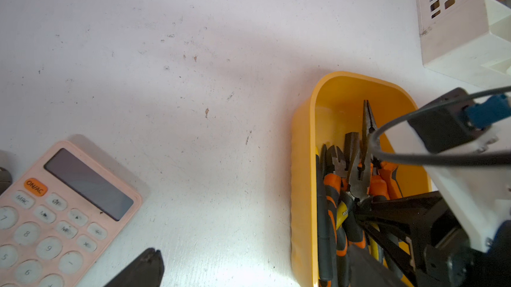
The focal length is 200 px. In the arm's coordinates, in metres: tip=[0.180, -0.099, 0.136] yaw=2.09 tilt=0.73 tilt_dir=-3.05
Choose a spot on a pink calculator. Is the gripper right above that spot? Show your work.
Pink calculator: pixel (46, 225)
Spot straight below the gripper: (211, 219)
Gap right in the image ≈ -0.135 m
Gap up in the image ≈ 0.004 m
Image right, in the arm's axes = (cos(yaw), sin(yaw)) = (cos(2.09), sin(2.09)) = (-0.496, 0.868)
Image up, in the arm's axes = (-sin(yaw), cos(yaw)) = (-0.868, -0.496)
Move = gap right × image right + gap up × image up = -0.135 × (-0.496, 0.868) + 0.004 × (-0.868, -0.496) = (0.063, -0.119) m
Goal = tip + move = (0.180, -0.099) + (0.063, -0.119) = (0.243, -0.218) m
Distance to move = √(0.063² + (-0.119)²) = 0.135 m
Lined up (within 0.02 m)? 0.135 ≥ 0.02, so no
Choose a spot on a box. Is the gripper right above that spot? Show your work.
Box: pixel (302, 188)
Spot straight below the gripper: (211, 219)
Gap right in the image ≈ 0.085 m
Gap up in the image ≈ 0.031 m
Image right, in the arm's axes = (cos(yaw), sin(yaw)) = (cos(2.09), sin(2.09)) = (-0.496, 0.868)
Image up, in the arm's axes = (-sin(yaw), cos(yaw)) = (-0.868, -0.496)
Move = gap right × image right + gap up × image up = 0.085 × (-0.496, 0.868) + 0.031 × (-0.868, -0.496) = (-0.069, 0.058) m
Goal = tip + move = (0.180, -0.099) + (-0.069, 0.058) = (0.111, -0.041) m
Distance to move = √((-0.069)² + 0.058²) = 0.090 m
Lined up (within 0.02 m)? 0.090 ≥ 0.02, so no
